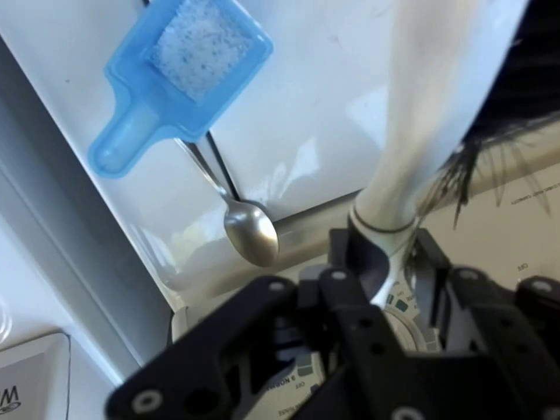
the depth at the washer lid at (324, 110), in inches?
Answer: 11.8 in.
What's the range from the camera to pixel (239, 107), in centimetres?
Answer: 29.1 cm.
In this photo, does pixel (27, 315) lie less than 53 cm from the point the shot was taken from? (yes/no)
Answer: Yes.
